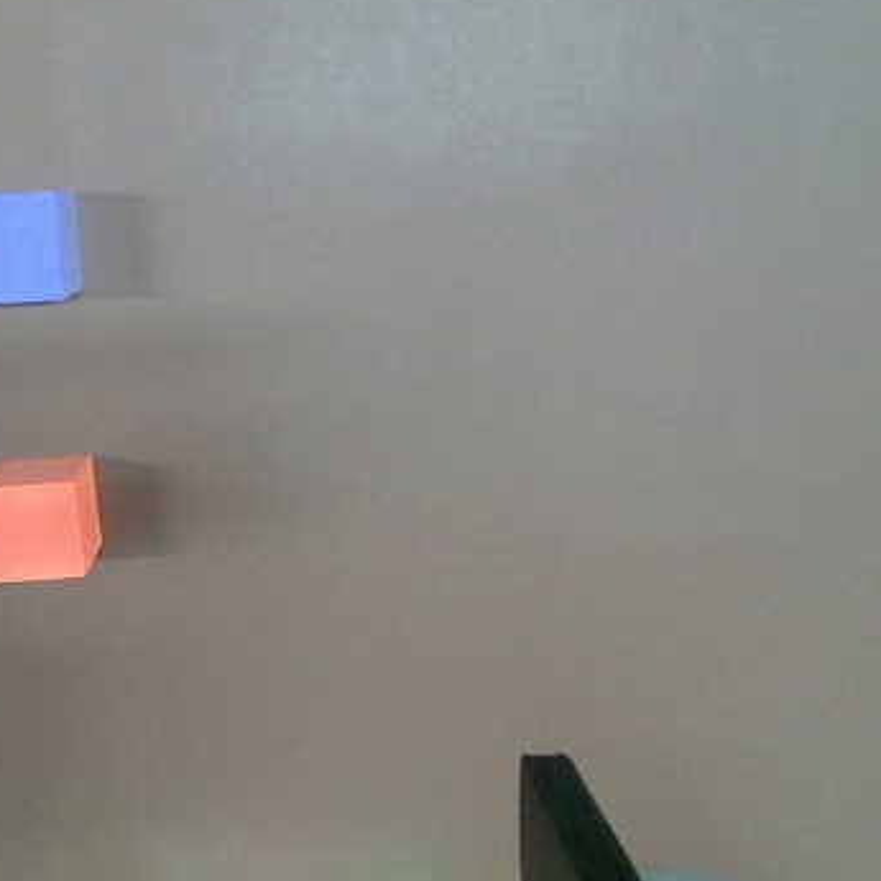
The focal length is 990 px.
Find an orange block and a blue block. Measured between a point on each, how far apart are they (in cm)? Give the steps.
Orange block: pixel (37, 514), depth ≈ 58.9 cm
Blue block: pixel (14, 243), depth ≈ 55.2 cm
Offset across the image ≈ 15.5 cm
Depth offset = 58.9 - 55.2 = 3.7 cm
Distance = √(offset across the image² + depth offset²) = √(15.5² + 3.7²) = 15.9 cm
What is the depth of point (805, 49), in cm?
58.9
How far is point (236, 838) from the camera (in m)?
0.714
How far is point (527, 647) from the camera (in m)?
0.680
